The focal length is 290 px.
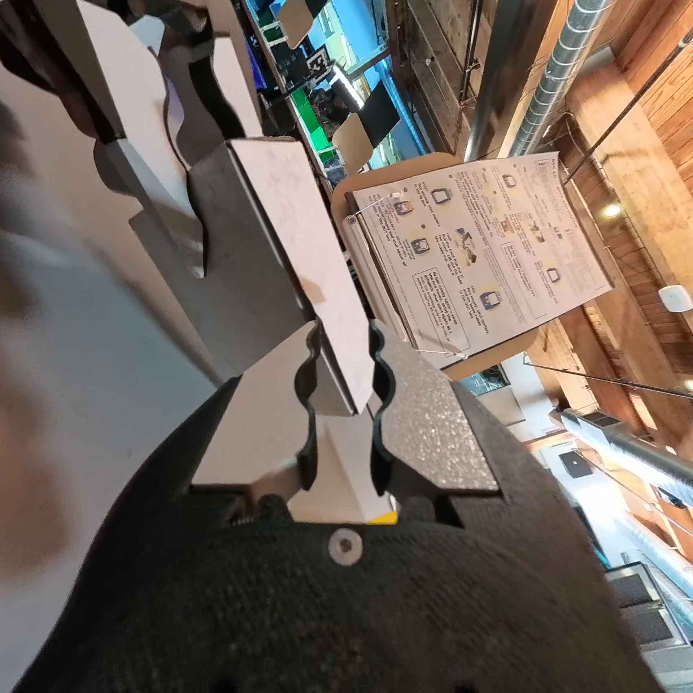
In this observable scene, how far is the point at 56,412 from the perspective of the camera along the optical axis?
0.443 feet

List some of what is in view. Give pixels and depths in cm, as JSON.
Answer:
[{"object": "box", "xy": [300, 240], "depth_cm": 15.0}]

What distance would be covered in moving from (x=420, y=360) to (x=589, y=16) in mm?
3237

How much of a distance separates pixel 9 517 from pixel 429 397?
16.1cm

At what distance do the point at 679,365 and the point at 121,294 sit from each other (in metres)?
5.21

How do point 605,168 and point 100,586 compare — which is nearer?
point 100,586

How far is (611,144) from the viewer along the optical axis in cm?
269.4

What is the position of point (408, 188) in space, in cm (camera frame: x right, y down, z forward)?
(9.3, -23.8, 44.0)

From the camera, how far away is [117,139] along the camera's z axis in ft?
0.38

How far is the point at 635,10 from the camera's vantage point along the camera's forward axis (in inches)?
92.61

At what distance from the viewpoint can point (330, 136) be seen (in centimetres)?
279.2

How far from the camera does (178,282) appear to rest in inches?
6.98

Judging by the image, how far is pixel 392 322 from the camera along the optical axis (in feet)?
1.29

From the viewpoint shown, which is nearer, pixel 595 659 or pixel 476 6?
pixel 595 659

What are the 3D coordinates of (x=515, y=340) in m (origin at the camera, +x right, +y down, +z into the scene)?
(0.253, -0.009, 0.435)

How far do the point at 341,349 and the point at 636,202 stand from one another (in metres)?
3.87

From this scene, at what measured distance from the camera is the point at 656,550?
4626mm

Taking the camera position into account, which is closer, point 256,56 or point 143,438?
point 143,438
